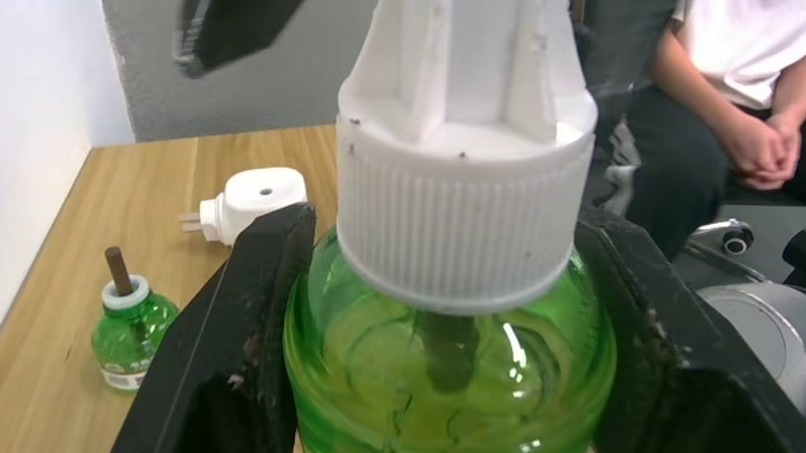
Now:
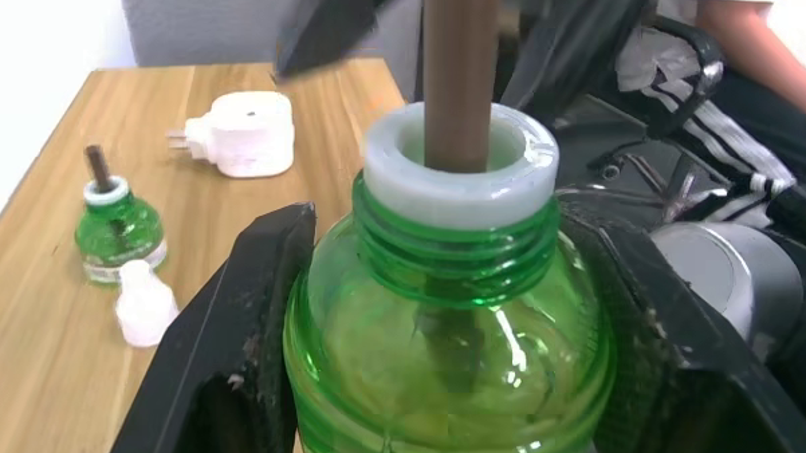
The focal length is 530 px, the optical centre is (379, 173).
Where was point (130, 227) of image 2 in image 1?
[151, 328]
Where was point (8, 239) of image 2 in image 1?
[16, 346]
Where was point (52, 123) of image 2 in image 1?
[56, 210]
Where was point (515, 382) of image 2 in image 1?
moved
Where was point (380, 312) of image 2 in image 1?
moved
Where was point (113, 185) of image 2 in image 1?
[133, 286]
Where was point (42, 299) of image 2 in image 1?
[57, 416]
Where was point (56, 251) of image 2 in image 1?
[69, 357]
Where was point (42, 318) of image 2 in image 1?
[58, 439]
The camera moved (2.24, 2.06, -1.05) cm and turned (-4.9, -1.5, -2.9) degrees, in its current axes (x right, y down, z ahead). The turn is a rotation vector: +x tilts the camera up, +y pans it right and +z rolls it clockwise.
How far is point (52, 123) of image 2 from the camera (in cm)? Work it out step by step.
Same point in image 1: (56, 210)
Lens distortion: small
With the camera's turn undone = (56, 210) rotated by (4.9, 1.5, 2.9) degrees = (75, 149)
Shift in y = 149 − 123 = 26 px
Pixels from centre = 149 − 173 = -24 px
Depth = (focal length × move down − pixels from centre × move ahead) / shift = (530 × 2.06 − (-24) × (-1.05)) / 26 = (1091.8 − 25.2) / 26 = 1066.6 / 26 = 41.0 cm
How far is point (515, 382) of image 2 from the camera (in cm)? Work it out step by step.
Same point in image 1: it moved, so can't triangulate
Depth by eye ≈ 6.1 cm
